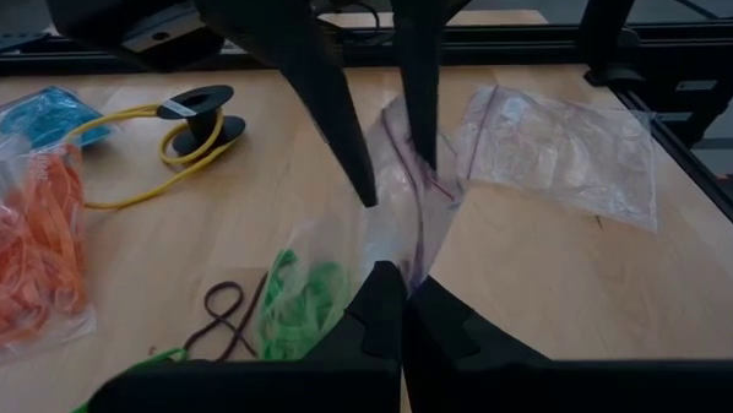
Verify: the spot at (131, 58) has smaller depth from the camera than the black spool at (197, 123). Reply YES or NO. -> YES
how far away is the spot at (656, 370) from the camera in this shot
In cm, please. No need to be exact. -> Its depth is about 4 centimetres.
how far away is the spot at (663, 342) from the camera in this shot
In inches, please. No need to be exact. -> I'd say 9 inches.
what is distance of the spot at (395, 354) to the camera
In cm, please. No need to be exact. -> The camera is 6 centimetres from the spot at (395, 354).
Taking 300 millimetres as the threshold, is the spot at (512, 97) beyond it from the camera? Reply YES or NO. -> YES
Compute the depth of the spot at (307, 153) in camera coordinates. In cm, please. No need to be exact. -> It's 35 centimetres away.
